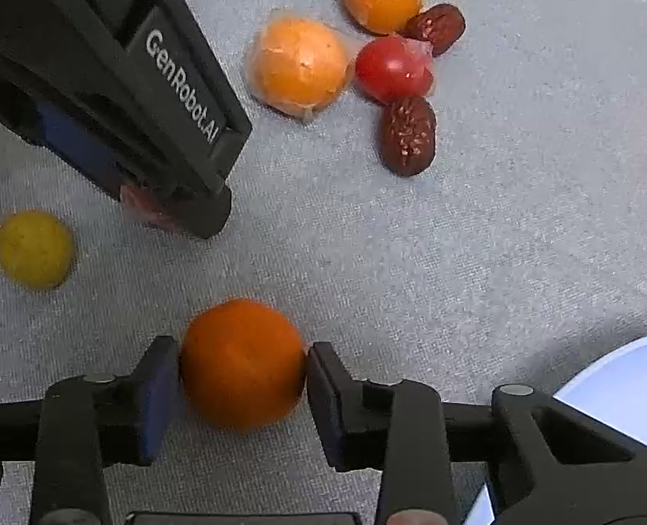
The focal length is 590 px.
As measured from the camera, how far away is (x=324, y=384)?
0.114 metres

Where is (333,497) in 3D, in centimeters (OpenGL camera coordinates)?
(0.4, -7.1, -16.8)

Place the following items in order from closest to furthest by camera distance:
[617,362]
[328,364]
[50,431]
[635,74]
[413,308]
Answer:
1. [50,431]
2. [328,364]
3. [617,362]
4. [413,308]
5. [635,74]

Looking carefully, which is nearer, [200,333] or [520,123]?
[200,333]

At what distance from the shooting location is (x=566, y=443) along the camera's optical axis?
8.4cm

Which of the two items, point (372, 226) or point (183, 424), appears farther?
point (372, 226)

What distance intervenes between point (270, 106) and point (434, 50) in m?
0.080

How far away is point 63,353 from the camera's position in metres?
0.179

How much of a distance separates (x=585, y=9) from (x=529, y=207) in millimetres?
152

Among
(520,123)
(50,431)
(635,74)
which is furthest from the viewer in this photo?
(635,74)

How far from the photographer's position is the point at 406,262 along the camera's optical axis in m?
0.207

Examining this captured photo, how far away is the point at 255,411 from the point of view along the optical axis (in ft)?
0.438

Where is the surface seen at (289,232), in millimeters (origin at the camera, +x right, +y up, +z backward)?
(-12, 11, -209)

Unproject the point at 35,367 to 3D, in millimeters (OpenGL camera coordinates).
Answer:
(-94, -36, -175)

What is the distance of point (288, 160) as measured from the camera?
223 millimetres

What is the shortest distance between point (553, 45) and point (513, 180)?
3.76 inches

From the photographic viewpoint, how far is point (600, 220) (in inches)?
8.76

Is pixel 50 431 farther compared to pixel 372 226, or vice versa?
pixel 372 226

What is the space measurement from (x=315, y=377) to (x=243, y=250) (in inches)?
3.53

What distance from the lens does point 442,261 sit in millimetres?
209

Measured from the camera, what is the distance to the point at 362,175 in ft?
0.732

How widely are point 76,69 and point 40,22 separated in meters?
0.013

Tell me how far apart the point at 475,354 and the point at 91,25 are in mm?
162
